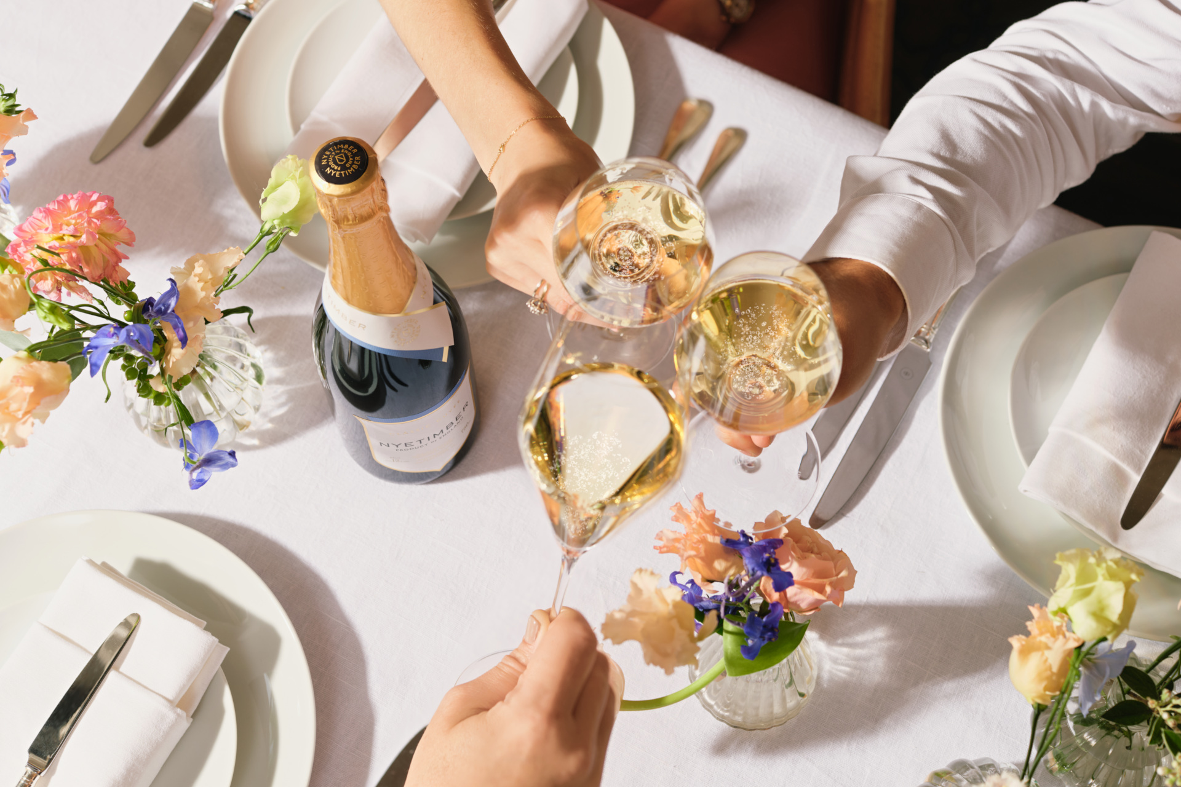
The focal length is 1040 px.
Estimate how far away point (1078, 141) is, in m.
0.742
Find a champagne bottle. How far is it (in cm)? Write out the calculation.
Location: (386, 331)
Edge pixels: (339, 137), (424, 481)
Size in the image = sqrt((424 - 339)**2 + (481 - 137)**2) = 354 px
True size ~ 20.9 cm
Depth = focal length * true size / size in the image = 1040 * 20.9 / 354 = 61.4 cm
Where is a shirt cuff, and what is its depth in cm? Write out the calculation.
Location: (895, 253)
Edge pixels: (849, 201), (940, 305)
Size in the image = sqrt((940 - 849)**2 + (305 - 201)**2) = 138 px
True size ~ 8.6 cm
Depth = focal length * true size / size in the image = 1040 * 8.6 / 138 = 64.8 cm
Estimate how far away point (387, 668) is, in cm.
64.4
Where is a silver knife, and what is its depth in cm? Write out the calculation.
Location: (879, 422)
Edge pixels: (820, 525), (952, 296)
Size in the image = sqrt((952 - 820)**2 + (525 - 296)**2) = 264 px
True size ~ 17.2 cm
Depth = focal length * true size / size in the image = 1040 * 17.2 / 264 = 67.8 cm
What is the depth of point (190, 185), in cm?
73.4
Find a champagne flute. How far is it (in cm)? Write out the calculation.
Location: (603, 430)
Edge pixels: (555, 613), (624, 328)
Size in the image = sqrt((624 - 555)**2 + (613 - 328)**2) = 293 px
True size ~ 15.4 cm
Depth = focal length * true size / size in the image = 1040 * 15.4 / 293 = 54.7 cm
